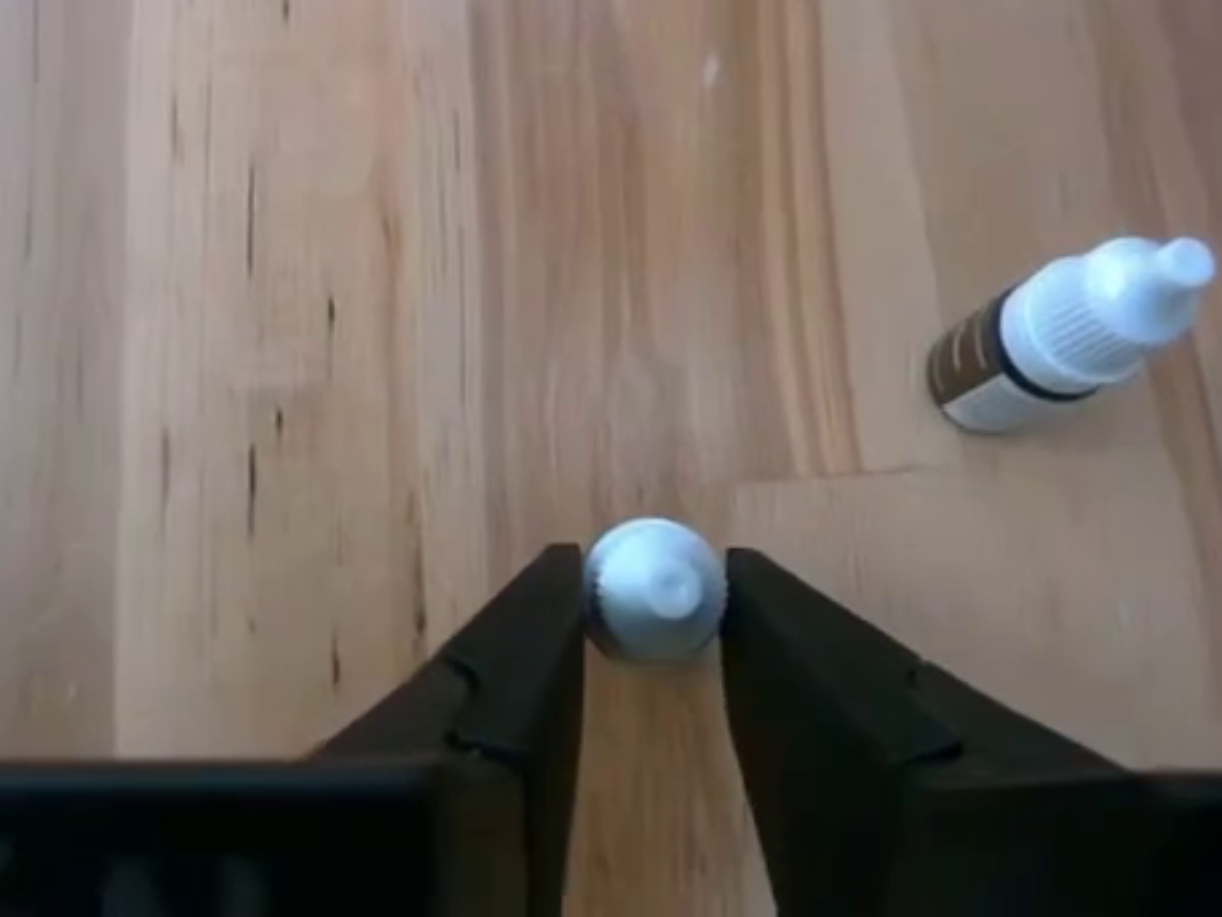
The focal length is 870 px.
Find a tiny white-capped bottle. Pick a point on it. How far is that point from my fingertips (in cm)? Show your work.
Where the fingertips would meet: at (670, 595), depth ≈ 11.0 cm
Tiny white-capped bottle: at (1060, 338), depth ≈ 11.0 cm
Ahead = object depth - fingertip depth = 11.0 - 11.0 = 0.0 cm
Right of the fingertips ≈ 5.0 cm
Down from the fingertips ≈ -3.3 cm
Straight-line distance = √(ahead² + right² + down²) = √(0.0² + 5.0² + (-3.3)²) = 6.0 cm
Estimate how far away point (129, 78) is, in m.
0.145
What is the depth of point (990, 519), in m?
0.138
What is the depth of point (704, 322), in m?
0.142
